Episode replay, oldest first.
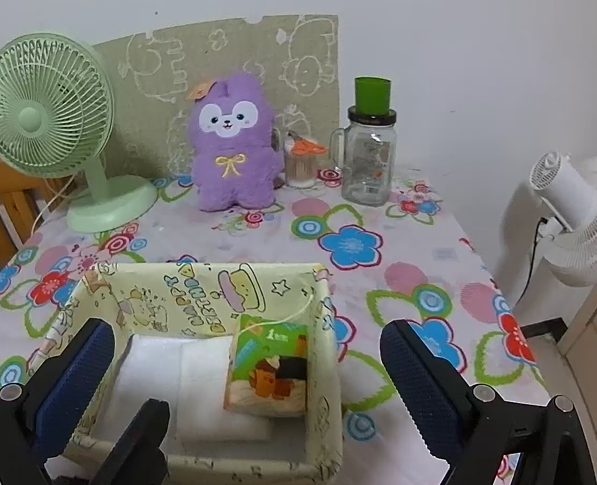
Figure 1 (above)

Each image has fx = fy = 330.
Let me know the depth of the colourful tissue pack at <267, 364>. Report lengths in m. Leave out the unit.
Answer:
0.217
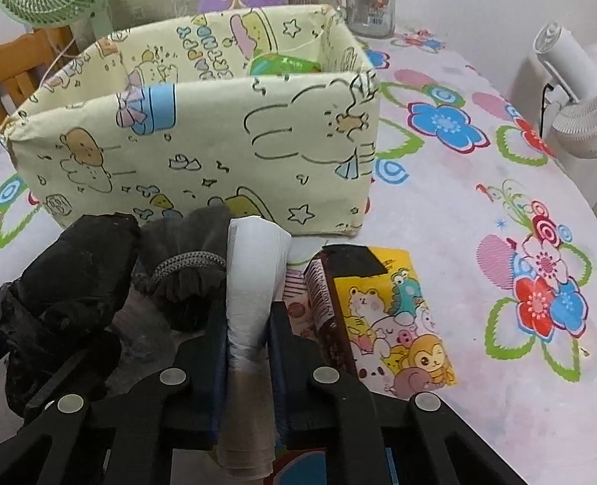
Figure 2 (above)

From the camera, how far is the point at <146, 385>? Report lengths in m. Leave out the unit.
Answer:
0.070
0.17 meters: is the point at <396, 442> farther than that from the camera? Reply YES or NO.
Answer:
NO
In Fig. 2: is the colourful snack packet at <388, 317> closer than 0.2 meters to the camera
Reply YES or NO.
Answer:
YES
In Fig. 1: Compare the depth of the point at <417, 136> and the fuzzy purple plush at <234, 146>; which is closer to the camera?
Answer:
fuzzy purple plush at <234, 146>
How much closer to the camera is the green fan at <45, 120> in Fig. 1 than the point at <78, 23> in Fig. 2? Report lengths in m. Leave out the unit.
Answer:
0.159
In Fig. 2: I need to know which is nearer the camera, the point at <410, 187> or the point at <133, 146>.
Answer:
point at <133, 146>
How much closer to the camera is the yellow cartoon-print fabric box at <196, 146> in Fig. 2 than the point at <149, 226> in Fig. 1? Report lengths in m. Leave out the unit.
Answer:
0.328
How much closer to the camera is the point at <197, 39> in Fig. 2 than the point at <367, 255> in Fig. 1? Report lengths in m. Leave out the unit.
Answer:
0.187
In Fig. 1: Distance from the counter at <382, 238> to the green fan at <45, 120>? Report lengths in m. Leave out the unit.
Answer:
0.464
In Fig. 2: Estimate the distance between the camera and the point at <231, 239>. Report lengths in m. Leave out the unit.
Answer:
0.122
